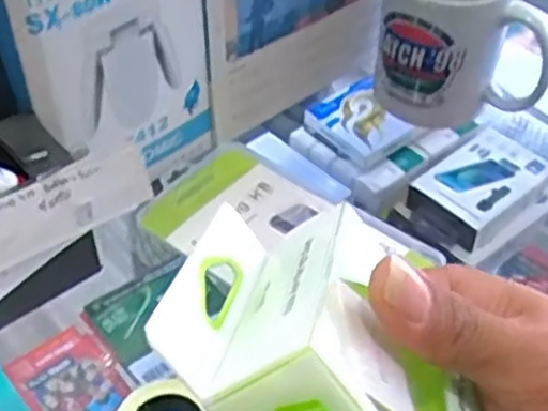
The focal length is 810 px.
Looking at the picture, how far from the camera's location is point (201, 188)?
0.51 metres

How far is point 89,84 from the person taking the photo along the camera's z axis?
428mm

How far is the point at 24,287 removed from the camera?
0.43m

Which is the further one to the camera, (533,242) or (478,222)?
(533,242)

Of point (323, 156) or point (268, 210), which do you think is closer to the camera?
point (268, 210)

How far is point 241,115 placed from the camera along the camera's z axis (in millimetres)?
531

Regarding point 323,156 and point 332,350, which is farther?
point 323,156

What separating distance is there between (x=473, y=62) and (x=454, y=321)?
0.31 m

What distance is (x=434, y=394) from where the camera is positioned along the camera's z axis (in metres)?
0.25

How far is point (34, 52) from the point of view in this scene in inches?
15.56

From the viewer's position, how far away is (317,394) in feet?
0.60

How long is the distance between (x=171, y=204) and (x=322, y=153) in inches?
12.21

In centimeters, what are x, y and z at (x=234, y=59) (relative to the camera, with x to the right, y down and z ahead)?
(-2.4, -8.9, 49.6)

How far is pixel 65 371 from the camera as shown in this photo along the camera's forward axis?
27.72 inches

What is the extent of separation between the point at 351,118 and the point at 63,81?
41.4 cm

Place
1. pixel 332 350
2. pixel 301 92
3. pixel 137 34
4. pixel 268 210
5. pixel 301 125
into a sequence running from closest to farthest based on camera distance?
pixel 332 350
pixel 137 34
pixel 268 210
pixel 301 92
pixel 301 125

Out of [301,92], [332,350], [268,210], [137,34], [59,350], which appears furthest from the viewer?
[59,350]

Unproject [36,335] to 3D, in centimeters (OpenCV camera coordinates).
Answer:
(-21.5, 11.8, 73.1)

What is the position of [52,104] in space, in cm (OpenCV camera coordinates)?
(-11.4, -5.2, 42.0)

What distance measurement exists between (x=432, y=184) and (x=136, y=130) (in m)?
0.37

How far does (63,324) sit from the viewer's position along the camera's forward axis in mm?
738

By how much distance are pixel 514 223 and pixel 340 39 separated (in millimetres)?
328

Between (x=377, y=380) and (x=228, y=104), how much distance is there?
0.32 m
